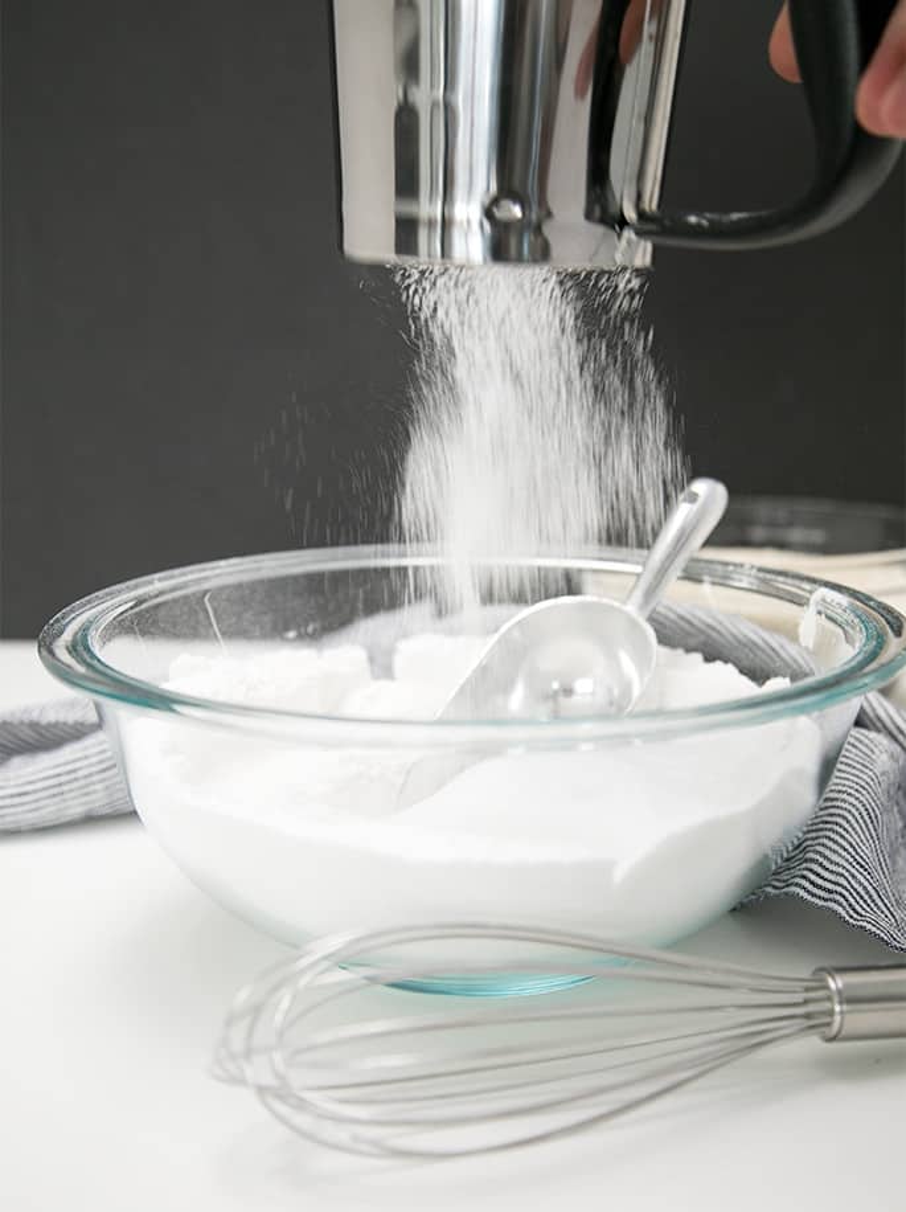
longest extent of the white powder mound: 176 mm
the metal scoop at (574, 646) breadth: 45 mm
the white powder mound at (476, 821) ↔ the metal scoop at (574, 646) distance: 151 mm
